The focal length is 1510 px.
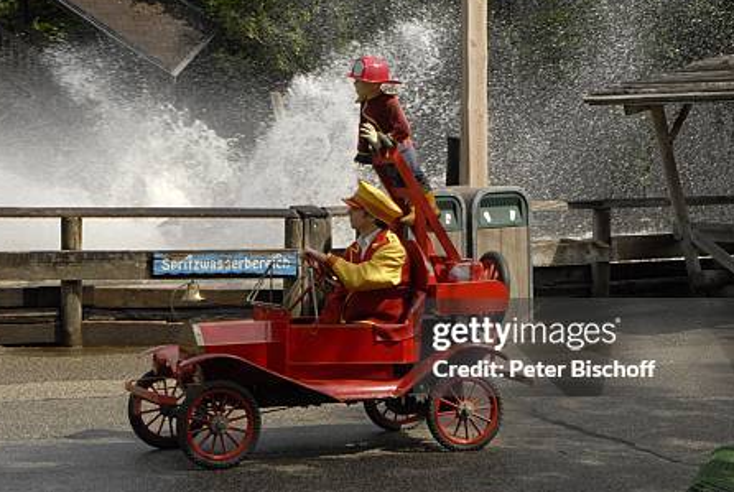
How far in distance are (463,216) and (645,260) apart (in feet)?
15.6

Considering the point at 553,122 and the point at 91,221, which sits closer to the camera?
the point at 91,221

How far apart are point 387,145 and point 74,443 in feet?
8.28

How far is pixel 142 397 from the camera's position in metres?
8.23

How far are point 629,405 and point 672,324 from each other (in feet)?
12.7

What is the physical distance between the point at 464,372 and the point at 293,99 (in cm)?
1800

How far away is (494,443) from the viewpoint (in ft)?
29.3

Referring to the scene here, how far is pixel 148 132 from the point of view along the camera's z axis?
82.1 feet

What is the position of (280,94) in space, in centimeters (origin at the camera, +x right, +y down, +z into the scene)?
(-150, -263, 2628)

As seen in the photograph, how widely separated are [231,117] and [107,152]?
2728 mm

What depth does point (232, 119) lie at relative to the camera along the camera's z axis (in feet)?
85.9

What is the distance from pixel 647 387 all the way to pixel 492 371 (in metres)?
2.54

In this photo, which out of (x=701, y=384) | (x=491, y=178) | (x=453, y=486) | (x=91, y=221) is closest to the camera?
(x=453, y=486)

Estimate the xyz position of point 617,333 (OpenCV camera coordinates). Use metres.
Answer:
(2.22, 0.77, 13.47)

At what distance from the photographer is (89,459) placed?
27.3 feet

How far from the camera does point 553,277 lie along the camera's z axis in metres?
14.9

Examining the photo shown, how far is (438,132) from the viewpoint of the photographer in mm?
26472

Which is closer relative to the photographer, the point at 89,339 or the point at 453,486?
the point at 453,486

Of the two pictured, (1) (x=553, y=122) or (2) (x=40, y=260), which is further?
(1) (x=553, y=122)

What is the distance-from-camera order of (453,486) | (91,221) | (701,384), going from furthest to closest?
(91,221)
(701,384)
(453,486)

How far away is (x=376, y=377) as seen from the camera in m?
8.51

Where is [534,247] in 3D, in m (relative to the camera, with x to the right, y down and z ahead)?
(1.59, 0.02, 14.49)

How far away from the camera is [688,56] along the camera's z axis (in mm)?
26984
